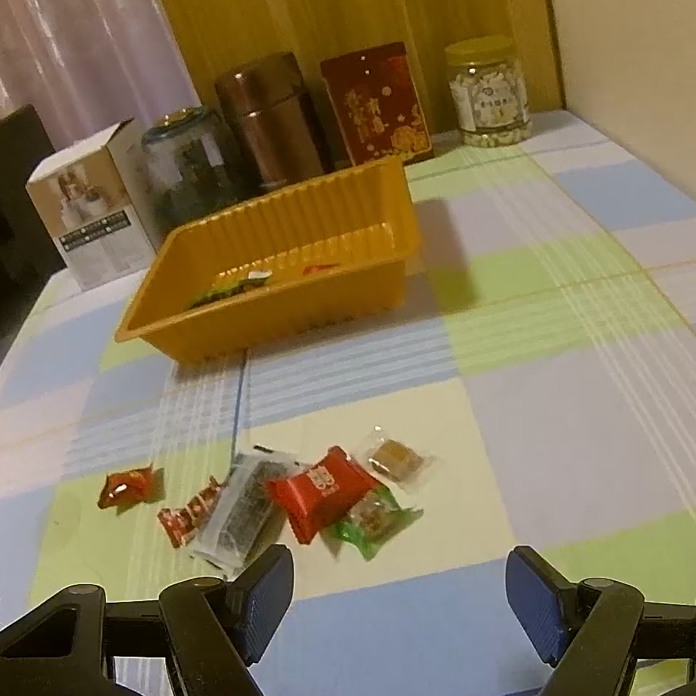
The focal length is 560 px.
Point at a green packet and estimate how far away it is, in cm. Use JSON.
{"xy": [378, 514], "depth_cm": 31.0}
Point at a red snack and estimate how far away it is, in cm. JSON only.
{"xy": [328, 488], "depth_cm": 31.5}
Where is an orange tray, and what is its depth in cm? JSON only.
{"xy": [353, 220], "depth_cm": 56.7}
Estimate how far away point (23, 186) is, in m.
0.778
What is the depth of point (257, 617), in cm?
10.2
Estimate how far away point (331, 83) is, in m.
0.575
